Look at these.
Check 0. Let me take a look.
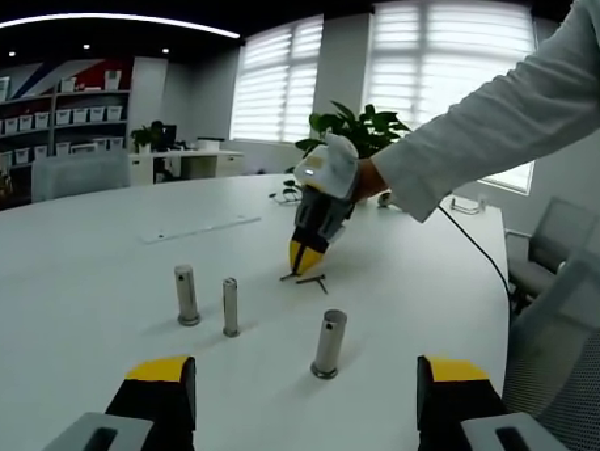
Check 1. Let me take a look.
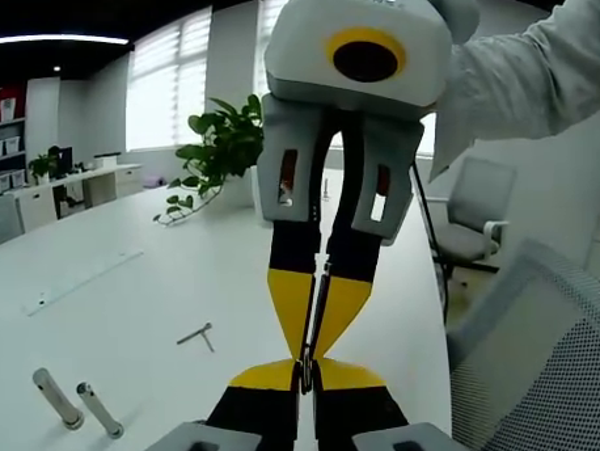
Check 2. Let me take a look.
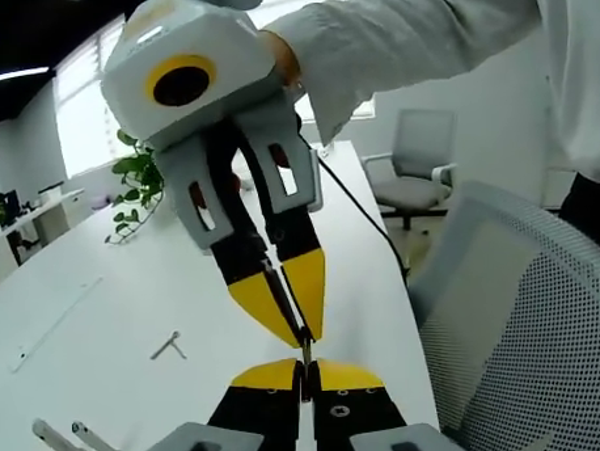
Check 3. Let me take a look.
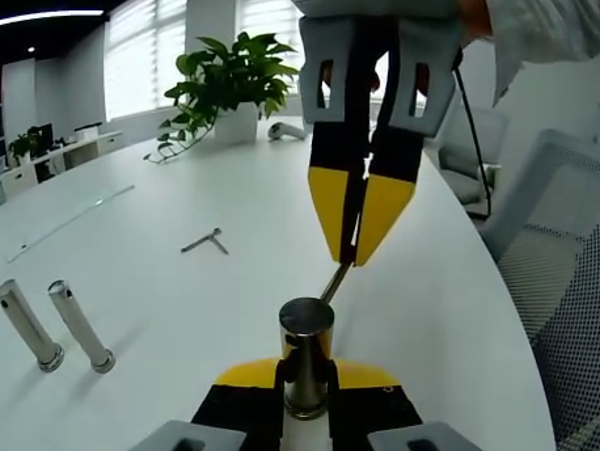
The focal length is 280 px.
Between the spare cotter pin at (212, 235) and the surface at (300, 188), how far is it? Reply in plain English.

About 0.6 ft apart.

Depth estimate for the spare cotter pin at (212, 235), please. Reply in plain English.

Somewhere near 0.9 ft.

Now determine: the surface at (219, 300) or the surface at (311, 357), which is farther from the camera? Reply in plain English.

That would be the surface at (219, 300).

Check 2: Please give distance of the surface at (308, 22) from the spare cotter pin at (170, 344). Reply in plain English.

Straight line: 1.2 ft.

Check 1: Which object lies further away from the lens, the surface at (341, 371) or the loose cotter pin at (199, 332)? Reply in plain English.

The loose cotter pin at (199, 332) is further.

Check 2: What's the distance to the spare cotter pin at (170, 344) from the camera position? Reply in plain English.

Close to 0.9 ft.

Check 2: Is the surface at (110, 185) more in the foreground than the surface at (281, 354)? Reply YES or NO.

NO

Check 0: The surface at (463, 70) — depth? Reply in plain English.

About 6.1 ft.

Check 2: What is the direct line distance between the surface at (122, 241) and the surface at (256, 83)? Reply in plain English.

2.3 ft or so.

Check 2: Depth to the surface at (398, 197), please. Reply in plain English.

About 4.6 ft from the camera.

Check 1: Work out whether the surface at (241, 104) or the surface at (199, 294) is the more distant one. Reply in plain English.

The farther one is the surface at (241, 104).

